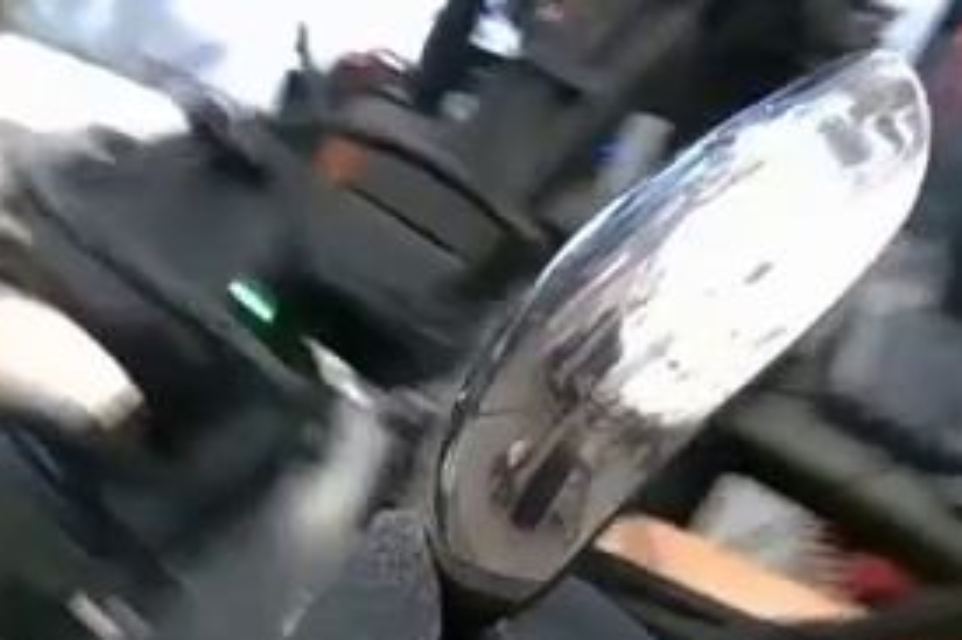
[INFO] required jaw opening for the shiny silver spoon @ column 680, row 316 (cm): 1.8
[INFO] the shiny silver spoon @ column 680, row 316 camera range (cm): 8.8
